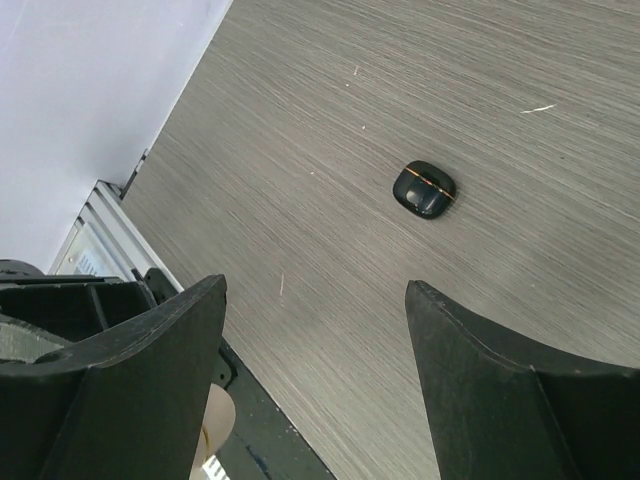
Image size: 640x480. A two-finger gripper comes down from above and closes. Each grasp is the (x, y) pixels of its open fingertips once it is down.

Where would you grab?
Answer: [[395, 172], [460, 214]]

